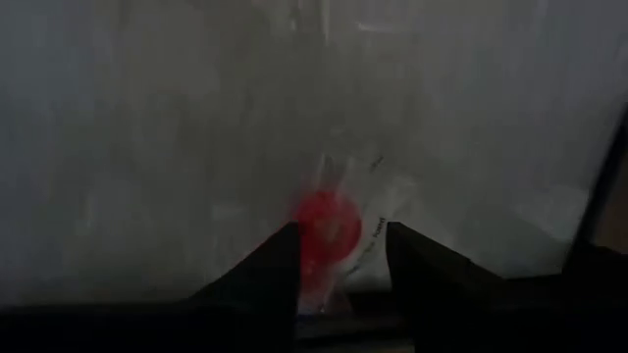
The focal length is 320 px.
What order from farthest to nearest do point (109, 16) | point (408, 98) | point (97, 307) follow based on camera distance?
1. point (408, 98)
2. point (109, 16)
3. point (97, 307)

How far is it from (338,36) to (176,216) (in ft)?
0.27

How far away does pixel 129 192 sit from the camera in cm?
10.5

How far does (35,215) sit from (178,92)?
0.06 meters

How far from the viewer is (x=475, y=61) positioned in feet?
0.35

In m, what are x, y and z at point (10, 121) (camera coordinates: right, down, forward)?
(-0.089, -0.017, 0.092)

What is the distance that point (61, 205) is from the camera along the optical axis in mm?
104

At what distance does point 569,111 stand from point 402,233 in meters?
0.09

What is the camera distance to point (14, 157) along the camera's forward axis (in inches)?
3.76

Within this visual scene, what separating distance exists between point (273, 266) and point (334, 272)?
6.2 centimetres

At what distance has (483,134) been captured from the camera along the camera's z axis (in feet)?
0.39

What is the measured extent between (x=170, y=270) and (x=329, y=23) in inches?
4.07

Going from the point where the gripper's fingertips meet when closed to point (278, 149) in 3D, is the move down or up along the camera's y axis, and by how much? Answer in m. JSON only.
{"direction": "up", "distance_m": 0.029}

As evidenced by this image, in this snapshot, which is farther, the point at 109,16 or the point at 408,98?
the point at 408,98

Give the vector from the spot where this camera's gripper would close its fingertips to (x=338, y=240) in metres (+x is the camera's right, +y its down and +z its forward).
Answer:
(-0.002, 0.005, 0.013)

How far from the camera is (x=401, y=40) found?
10.2 cm

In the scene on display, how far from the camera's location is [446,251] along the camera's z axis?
0.263ft

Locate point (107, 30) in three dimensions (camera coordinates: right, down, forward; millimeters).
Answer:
(-58, -41, 87)

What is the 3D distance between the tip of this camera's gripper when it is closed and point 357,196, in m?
0.02

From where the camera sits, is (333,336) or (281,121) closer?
(281,121)

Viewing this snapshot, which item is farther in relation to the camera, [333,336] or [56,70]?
[333,336]

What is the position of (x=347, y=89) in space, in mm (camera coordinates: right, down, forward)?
(10, -29, 103)

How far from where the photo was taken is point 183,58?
9.3 cm

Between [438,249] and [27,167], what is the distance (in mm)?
124

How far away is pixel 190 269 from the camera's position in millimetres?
120

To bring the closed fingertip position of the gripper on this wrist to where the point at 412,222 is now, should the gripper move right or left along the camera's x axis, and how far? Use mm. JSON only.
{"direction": "right", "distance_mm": 29}

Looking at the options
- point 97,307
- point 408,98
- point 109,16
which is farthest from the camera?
point 408,98
